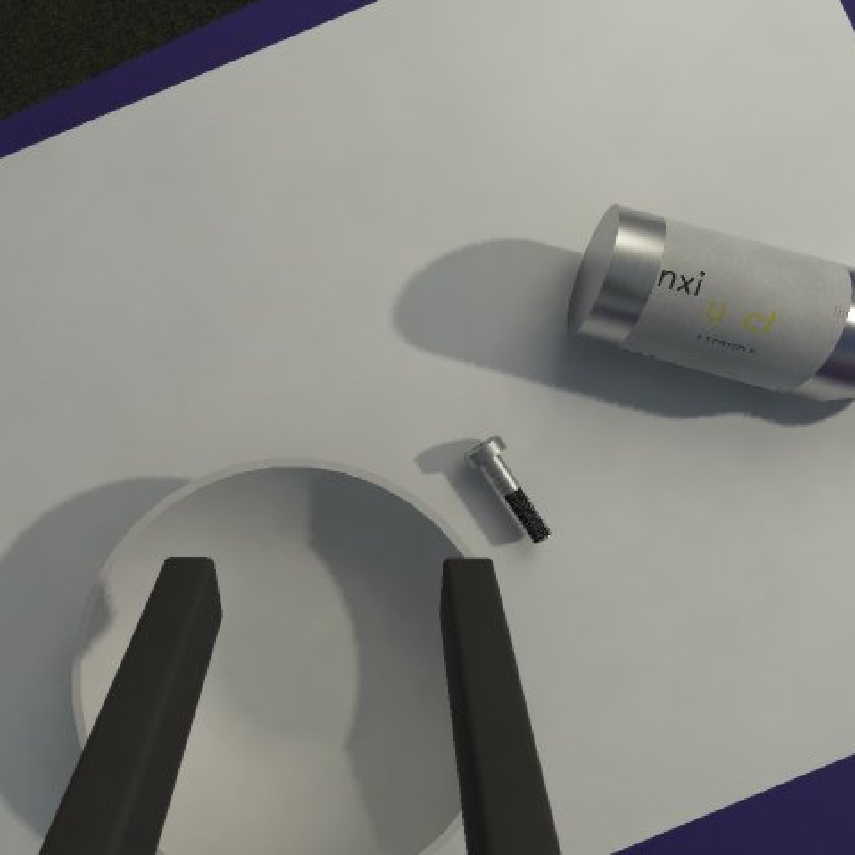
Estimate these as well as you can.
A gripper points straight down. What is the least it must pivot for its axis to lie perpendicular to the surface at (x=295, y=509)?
42 deg
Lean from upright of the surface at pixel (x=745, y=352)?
38 deg
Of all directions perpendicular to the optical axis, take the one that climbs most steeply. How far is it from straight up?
86 deg
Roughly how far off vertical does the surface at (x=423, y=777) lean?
42 deg
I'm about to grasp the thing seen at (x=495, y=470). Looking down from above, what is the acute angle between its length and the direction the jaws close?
57 deg
